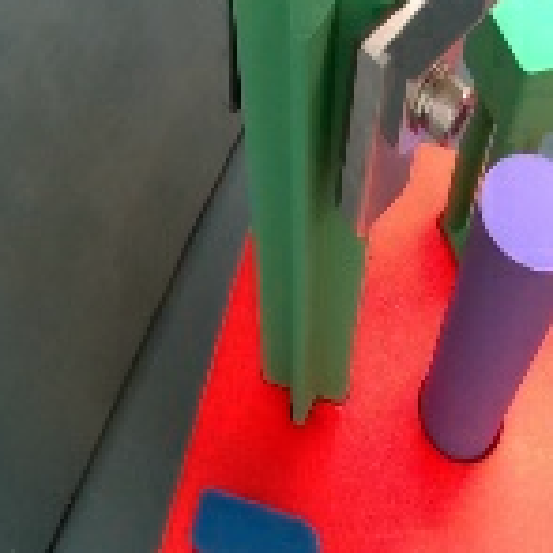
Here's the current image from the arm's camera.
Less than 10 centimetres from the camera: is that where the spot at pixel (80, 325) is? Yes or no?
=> No
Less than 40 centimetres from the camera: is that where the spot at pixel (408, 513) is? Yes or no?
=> Yes
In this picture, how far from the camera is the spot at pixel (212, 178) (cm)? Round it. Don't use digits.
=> Thirty-six centimetres
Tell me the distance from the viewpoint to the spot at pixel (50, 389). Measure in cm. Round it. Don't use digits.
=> Twenty-eight centimetres
